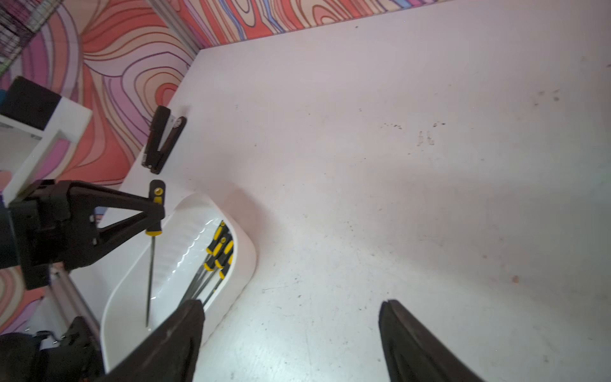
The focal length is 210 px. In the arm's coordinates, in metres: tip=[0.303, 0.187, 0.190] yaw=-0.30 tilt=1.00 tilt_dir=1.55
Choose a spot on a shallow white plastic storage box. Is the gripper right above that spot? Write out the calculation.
Shallow white plastic storage box: pixel (245, 260)
Going straight down, the gripper lands at: (359, 312)
Gap right in the picture ≈ -0.135 m
Gap up in the picture ≈ 0.055 m
Picture right, in the arm's axes = (cos(yaw), sin(yaw)) = (cos(-0.30), sin(-0.30)) = (0.955, -0.296)
Picture up, in the arm's axes = (-sin(yaw), cos(yaw)) = (0.296, 0.955)
Move = gap right × picture right + gap up × picture up = -0.135 × (0.955, -0.296) + 0.055 × (0.296, 0.955) = (-0.113, 0.092) m
Target = tip + move = (0.303, 0.187) + (-0.113, 0.092) = (0.190, 0.279) m
Distance to move = √((-0.113)² + 0.092²) = 0.146 m
Lined up (within 0.02 m)? 0.146 ≥ 0.02, so no
